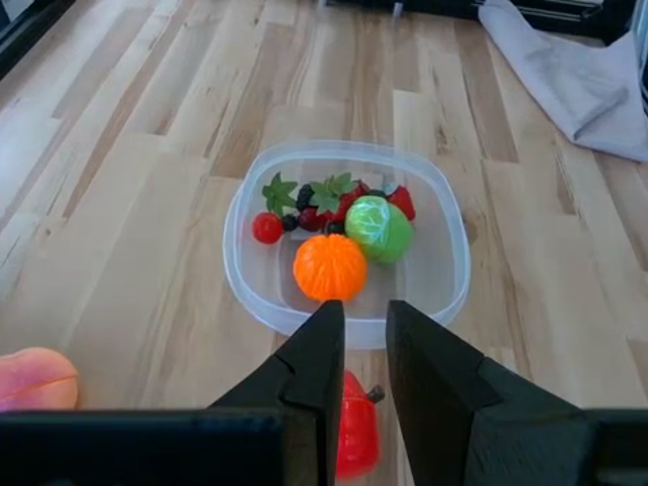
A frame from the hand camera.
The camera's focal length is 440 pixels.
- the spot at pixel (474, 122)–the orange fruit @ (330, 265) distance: 28.6 centimeters
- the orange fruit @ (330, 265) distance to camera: 30.4 centimeters
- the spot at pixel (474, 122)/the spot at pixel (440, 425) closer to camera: the spot at pixel (440, 425)
